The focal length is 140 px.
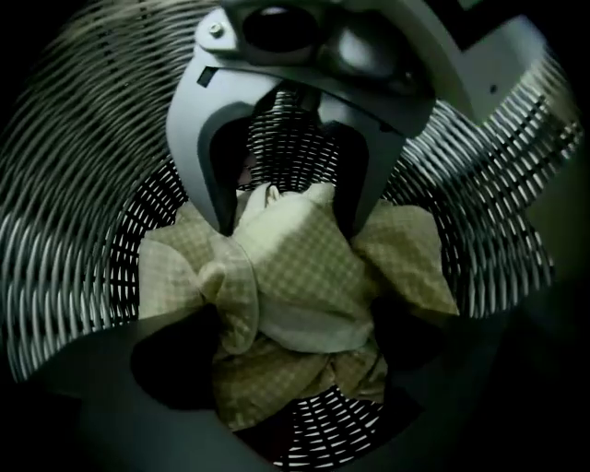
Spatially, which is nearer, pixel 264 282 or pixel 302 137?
pixel 264 282

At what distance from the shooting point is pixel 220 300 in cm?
7.5

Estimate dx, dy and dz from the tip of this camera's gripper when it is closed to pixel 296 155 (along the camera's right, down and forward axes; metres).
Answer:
(-0.007, -0.180, 0.086)

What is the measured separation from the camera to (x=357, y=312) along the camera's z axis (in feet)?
0.26

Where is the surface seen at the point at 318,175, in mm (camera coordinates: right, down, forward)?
(37, -101, 216)

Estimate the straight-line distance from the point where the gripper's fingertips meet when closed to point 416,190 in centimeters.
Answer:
16.9

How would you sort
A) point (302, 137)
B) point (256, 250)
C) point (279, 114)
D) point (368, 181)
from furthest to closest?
point (302, 137)
point (279, 114)
point (256, 250)
point (368, 181)

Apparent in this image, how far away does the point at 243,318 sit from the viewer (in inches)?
2.89

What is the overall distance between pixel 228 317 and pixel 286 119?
0.23 m

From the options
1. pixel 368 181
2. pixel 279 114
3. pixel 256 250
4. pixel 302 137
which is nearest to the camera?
pixel 368 181

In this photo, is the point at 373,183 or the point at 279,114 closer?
the point at 373,183

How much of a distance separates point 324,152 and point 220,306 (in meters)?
0.23

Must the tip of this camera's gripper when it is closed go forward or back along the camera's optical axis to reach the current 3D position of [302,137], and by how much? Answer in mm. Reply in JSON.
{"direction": "forward", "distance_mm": 68}

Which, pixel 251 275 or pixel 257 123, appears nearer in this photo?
pixel 251 275

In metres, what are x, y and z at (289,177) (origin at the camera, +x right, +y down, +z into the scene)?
(-0.012, -0.100, 0.222)

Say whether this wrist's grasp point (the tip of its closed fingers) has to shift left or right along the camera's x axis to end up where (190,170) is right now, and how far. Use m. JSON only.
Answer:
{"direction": "left", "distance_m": 0.061}

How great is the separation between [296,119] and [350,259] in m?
0.19

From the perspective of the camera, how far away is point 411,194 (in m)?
0.13

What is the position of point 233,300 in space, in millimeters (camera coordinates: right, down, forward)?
(-37, 38, 74)

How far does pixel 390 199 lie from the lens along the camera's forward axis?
0.15 metres

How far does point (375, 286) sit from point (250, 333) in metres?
0.09

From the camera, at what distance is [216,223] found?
86 mm

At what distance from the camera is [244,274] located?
0.254ft

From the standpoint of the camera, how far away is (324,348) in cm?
7.5

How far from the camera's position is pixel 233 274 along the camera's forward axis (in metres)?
0.08

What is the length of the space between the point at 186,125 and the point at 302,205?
7.9cm

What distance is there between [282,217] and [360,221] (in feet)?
0.18
